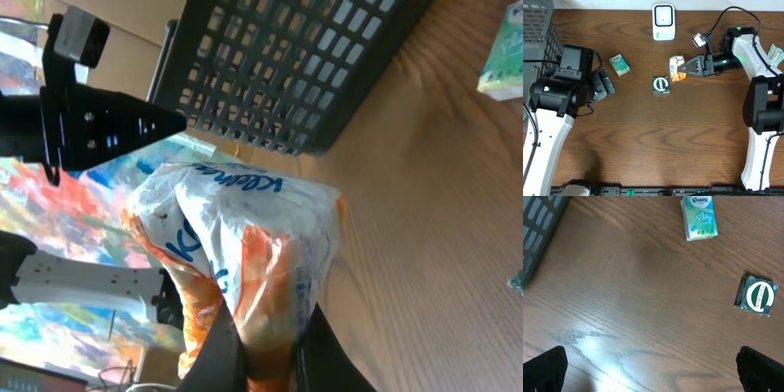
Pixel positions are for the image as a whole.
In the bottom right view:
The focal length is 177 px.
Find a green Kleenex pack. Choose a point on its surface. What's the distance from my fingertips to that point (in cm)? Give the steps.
Where the fingertips would meet: at (648, 357), depth ≈ 9.5 cm
Green Kleenex pack: at (699, 218), depth ≈ 29.9 cm
Ahead = object depth - fingertip depth = 29.9 - 9.5 = 20.4 cm
Right of the fingertips ≈ 8.4 cm
Down from the fingertips ≈ -16.4 cm
Distance = sqrt(ahead^2 + right^2 + down^2) = sqrt(20.4^2 + 8.4^2 + (-16.4)^2) = 27.5 cm
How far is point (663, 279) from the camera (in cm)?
32.7
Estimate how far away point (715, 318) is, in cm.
34.1
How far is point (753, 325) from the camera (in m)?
0.351
